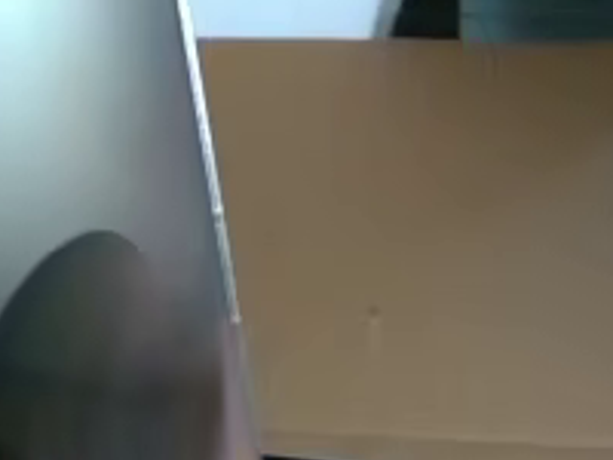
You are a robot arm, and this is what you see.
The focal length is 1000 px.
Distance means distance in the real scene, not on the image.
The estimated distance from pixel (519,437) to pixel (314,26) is 0.47 metres.
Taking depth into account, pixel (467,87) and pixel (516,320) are 0.25 metres apart.
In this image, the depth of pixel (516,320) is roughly 1.03 metres.
